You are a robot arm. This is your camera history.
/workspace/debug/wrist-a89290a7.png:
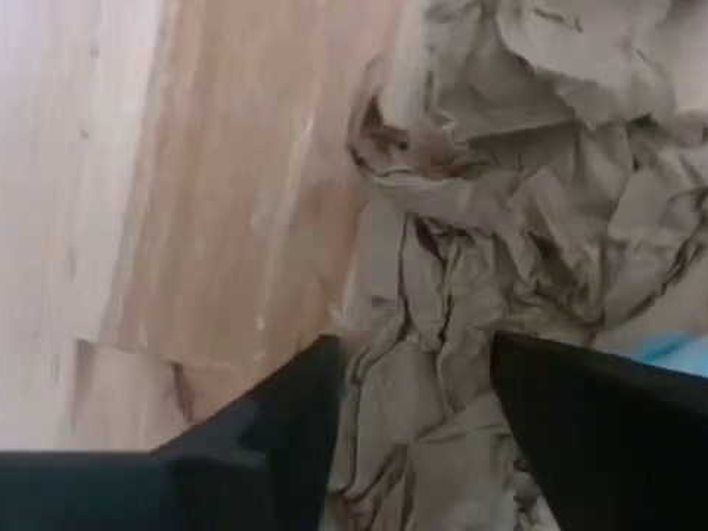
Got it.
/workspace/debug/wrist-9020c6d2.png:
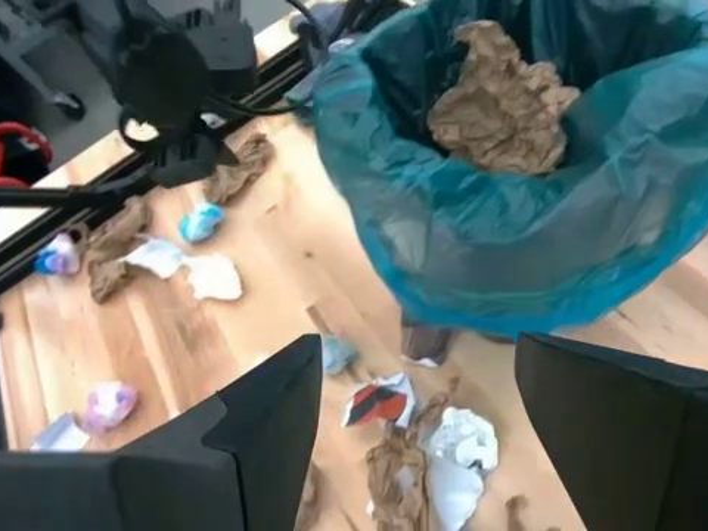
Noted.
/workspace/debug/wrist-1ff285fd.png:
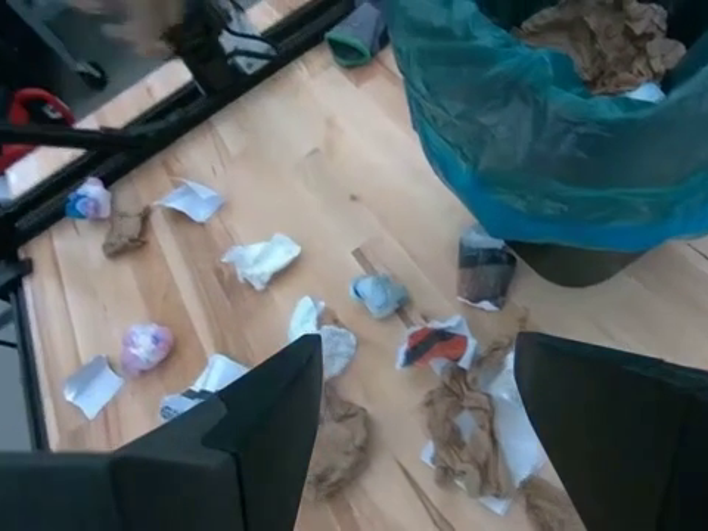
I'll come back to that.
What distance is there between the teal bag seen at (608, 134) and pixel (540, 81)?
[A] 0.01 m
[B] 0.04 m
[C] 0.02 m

B

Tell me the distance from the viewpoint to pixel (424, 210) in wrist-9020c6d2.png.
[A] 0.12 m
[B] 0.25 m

B

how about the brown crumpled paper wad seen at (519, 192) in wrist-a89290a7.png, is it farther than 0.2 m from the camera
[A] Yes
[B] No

B

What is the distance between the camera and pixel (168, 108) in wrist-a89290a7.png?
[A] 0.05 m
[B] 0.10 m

B

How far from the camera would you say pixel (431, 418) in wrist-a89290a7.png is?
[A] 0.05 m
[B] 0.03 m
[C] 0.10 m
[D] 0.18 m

C

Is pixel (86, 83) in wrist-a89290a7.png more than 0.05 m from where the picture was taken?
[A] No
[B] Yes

B

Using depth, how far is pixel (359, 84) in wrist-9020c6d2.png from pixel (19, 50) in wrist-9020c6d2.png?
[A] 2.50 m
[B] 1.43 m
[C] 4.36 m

A

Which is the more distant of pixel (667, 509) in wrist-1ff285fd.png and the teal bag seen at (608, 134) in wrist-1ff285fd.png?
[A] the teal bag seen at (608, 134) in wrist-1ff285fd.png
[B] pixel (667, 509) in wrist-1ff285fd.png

A

